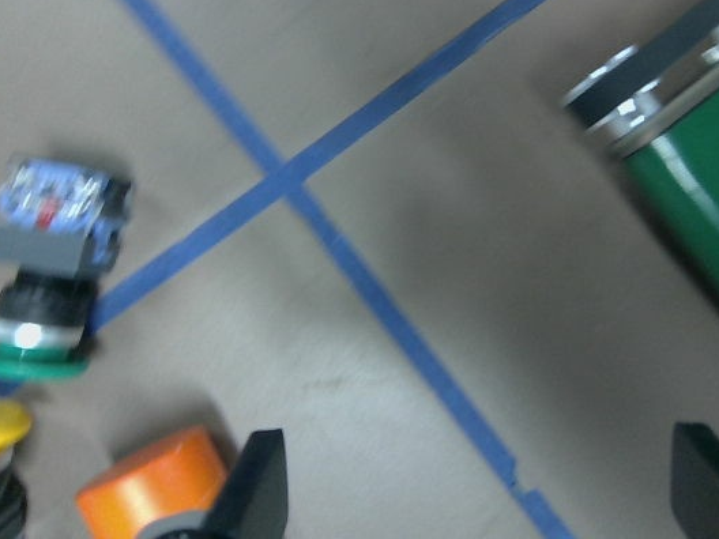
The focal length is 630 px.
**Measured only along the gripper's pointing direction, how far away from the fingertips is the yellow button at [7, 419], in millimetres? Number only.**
62

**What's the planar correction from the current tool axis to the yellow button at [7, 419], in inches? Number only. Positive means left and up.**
+6.4, -0.9

